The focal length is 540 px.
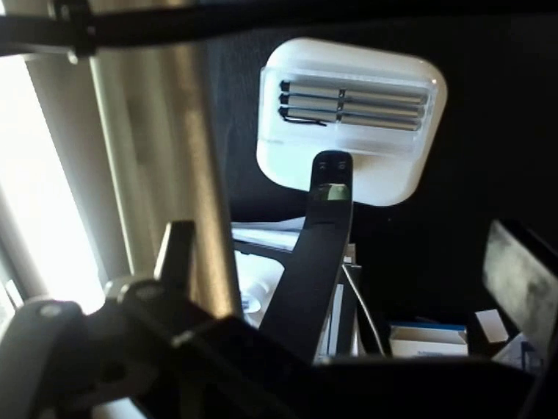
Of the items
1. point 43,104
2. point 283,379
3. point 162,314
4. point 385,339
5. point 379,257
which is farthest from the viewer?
point 385,339

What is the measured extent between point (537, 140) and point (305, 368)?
0.52 metres

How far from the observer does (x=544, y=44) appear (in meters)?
0.48

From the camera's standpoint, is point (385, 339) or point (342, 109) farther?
point (385, 339)

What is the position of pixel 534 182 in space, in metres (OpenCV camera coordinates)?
(0.259, -0.028, 0.566)

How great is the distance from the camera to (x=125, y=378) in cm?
11.5

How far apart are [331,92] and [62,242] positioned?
42.0cm

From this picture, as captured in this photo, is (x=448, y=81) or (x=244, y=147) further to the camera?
(x=244, y=147)

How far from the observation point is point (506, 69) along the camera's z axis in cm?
50.2

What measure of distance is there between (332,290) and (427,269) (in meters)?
0.26

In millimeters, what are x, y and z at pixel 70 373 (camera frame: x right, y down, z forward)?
(-39, 31, 101)

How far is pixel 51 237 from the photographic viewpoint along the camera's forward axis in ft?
2.32

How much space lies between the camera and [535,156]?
0.55 m

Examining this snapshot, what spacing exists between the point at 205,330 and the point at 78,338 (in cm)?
2.7

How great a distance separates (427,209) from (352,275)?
11.3 centimetres

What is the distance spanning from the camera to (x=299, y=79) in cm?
52.6

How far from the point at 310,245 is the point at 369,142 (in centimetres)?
13.5

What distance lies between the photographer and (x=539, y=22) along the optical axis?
472mm

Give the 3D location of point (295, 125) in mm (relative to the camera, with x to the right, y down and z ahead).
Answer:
(17, -86, 551)

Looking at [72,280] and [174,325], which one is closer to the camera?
[174,325]

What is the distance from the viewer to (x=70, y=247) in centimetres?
71.5

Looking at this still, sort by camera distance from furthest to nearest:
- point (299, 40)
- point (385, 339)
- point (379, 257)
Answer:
point (385, 339), point (379, 257), point (299, 40)

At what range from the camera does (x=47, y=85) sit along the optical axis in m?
0.57
